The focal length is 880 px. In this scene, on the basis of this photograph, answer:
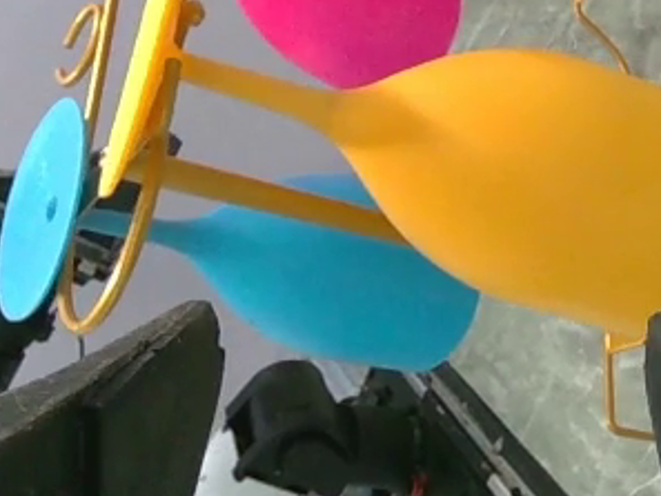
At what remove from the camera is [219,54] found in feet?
2.722

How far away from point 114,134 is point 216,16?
2.045 feet

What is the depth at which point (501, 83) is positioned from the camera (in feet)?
0.796

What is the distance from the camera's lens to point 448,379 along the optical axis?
2.235 ft

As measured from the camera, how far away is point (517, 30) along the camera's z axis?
2.245 ft

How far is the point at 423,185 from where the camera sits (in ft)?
0.796

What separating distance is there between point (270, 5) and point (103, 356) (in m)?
0.305

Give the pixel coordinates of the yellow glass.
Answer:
(550,185)

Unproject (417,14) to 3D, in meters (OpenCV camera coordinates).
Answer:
(0.041, -0.110, 0.406)

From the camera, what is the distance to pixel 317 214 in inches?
11.73

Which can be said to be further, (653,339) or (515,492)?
(515,492)

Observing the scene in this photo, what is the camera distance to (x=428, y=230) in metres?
0.249

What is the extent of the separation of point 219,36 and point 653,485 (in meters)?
0.555

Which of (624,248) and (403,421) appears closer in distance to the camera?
(624,248)

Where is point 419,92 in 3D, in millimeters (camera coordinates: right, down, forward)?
(25, -44, 246)

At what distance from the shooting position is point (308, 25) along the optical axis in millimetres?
400

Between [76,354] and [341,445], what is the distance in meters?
0.353
